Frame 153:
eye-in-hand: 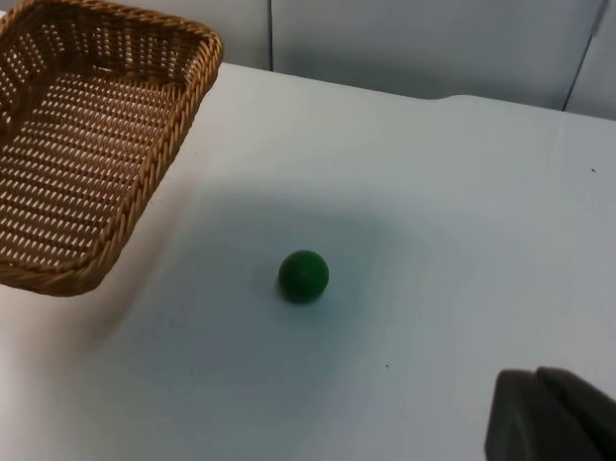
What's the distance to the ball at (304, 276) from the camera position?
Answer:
The z-distance from the camera to the ball at (304, 276) is 0.516 m.
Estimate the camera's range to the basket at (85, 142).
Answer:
From the lens, the basket at (85, 142) is about 0.560 m away.
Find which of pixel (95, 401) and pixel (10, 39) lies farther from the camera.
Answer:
Measured from the camera, the farther of pixel (95, 401) and pixel (10, 39) is pixel (10, 39).
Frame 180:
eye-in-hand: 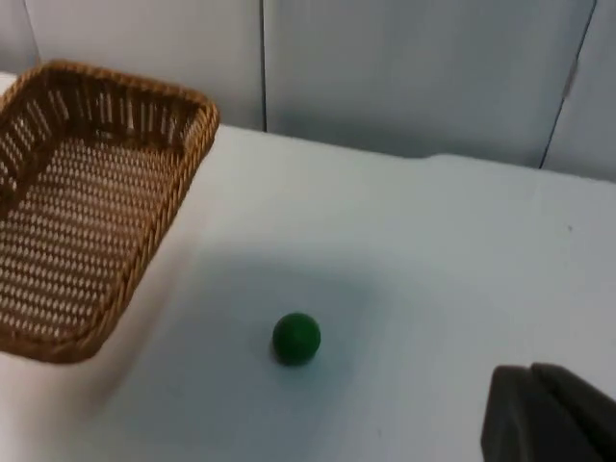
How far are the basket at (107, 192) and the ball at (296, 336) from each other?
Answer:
A straight line from the basket at (107, 192) to the ball at (296, 336) would be 0.246 m long.
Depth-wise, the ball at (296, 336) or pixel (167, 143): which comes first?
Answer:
Of pixel (167, 143) and the ball at (296, 336), the one nearer the lens is the ball at (296, 336).
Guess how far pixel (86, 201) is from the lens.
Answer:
Looking through the camera, pixel (86, 201) is about 0.583 m away.
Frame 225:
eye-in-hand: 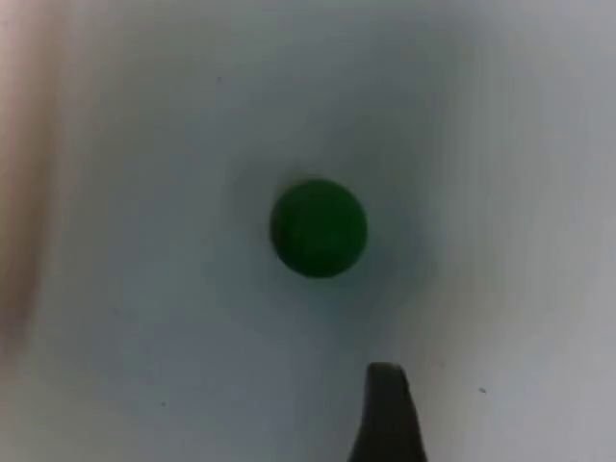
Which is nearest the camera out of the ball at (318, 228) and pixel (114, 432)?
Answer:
Of the ball at (318, 228) and pixel (114, 432), the camera is closer to the ball at (318, 228).
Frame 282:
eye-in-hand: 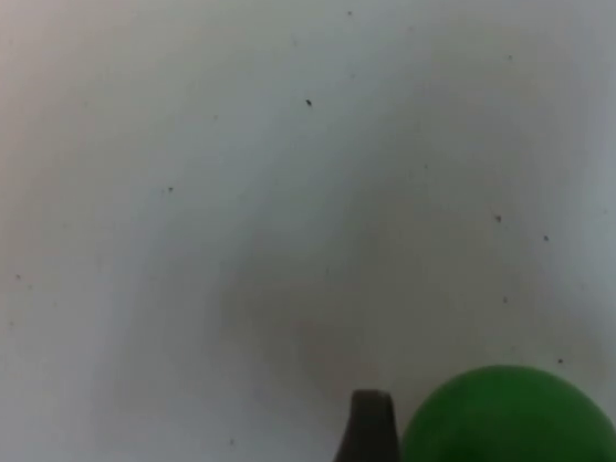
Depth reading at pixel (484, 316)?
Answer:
From the viewpoint of this photo, pixel (484, 316) is 0.154 m away.
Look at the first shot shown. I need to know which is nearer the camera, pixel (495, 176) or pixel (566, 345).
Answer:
When pixel (495, 176) and pixel (566, 345) are compared by distance to the camera, the closer is pixel (566, 345).
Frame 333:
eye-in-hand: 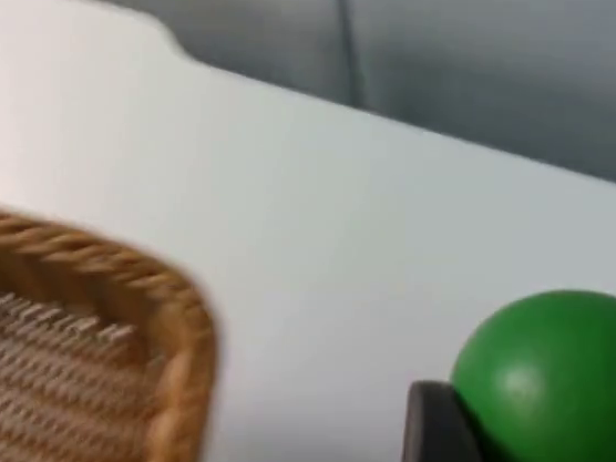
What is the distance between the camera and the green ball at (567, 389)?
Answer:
Seen from the camera, the green ball at (567, 389) lies at a depth of 0.098 m.
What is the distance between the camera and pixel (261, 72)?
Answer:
The image puts pixel (261, 72) at a depth of 0.604 m.
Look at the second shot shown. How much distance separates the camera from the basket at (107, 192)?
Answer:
The camera sees the basket at (107, 192) at a depth of 0.595 m.
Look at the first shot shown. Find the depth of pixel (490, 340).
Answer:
Looking through the camera, pixel (490, 340) is about 0.514 m away.
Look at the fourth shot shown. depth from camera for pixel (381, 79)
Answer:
In camera coordinates, pixel (381, 79) has a depth of 0.160 m.
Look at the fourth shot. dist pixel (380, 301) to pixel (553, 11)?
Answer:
Measured in 3D, the distance from pixel (380, 301) to pixel (553, 11) is 0.077 m.
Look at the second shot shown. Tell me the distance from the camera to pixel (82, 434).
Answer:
From the lens, pixel (82, 434) is about 0.476 m away.
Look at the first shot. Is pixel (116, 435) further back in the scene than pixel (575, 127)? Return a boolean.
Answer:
false
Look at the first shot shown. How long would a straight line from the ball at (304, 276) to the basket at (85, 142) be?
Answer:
The ball at (304, 276) and the basket at (85, 142) sit about 0.239 m from each other.
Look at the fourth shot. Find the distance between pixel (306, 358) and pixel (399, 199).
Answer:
As the crow flies, pixel (306, 358) to pixel (399, 199) is 0.044 m.
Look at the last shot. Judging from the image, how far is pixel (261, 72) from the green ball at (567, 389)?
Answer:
The green ball at (567, 389) lies at a distance from pixel (261, 72) of about 0.537 m.
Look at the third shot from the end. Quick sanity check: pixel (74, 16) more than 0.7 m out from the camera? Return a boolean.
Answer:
false
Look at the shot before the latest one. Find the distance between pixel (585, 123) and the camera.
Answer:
Pixel (585, 123) sits 0.153 m from the camera.
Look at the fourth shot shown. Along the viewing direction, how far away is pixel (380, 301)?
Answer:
Seen from the camera, pixel (380, 301) lies at a depth of 0.158 m.
